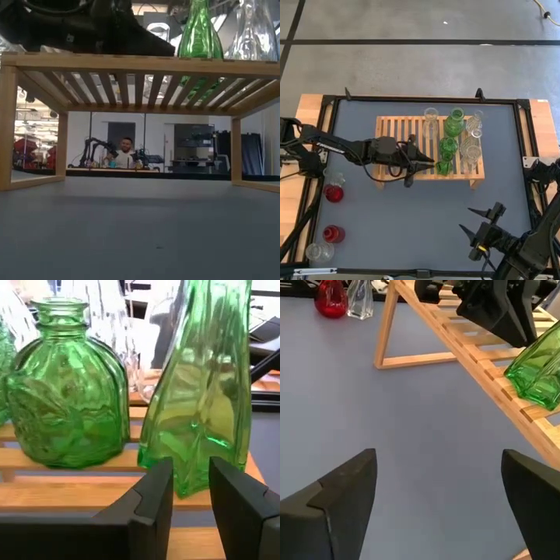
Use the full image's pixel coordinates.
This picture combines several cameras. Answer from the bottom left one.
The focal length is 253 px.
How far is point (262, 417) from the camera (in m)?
0.54
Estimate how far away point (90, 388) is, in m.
0.12
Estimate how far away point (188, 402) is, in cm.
10.9
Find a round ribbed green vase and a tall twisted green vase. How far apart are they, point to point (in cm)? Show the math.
Round ribbed green vase: at (67, 397), depth ≈ 12.1 cm
Tall twisted green vase: at (199, 397), depth ≈ 10.7 cm
Offset in the image plane ≈ 6.2 cm
Depth offset = 12.1 - 10.7 = 1.4 cm
Total distance = √(offset in the image plane² + depth offset²) = √(6.2² + 1.4²) = 6.4 cm
